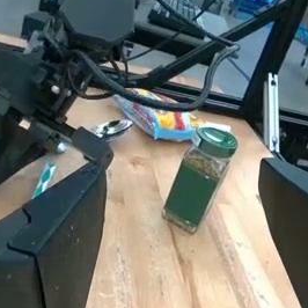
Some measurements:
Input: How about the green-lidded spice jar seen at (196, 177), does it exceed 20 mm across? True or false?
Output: True
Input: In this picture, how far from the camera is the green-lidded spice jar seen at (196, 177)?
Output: Roughly 375 mm
